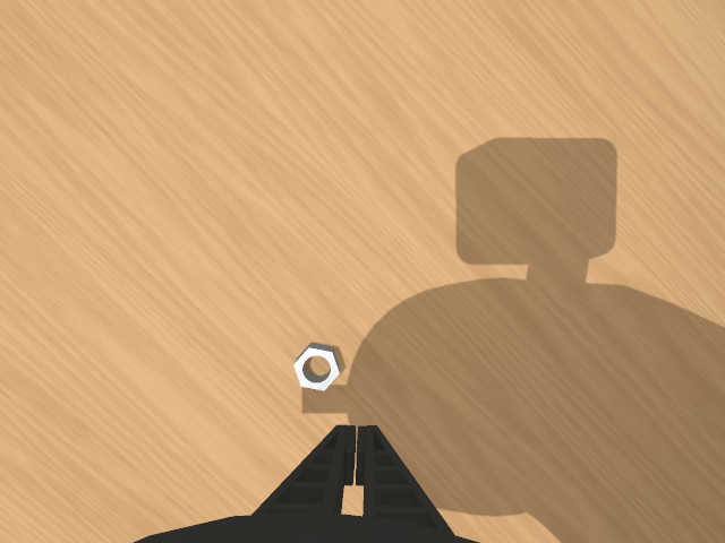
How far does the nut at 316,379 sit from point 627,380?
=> 10.4 centimeters
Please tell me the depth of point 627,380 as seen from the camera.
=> 15.1 centimeters
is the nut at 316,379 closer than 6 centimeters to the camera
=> no
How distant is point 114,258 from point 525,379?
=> 13.9 centimeters
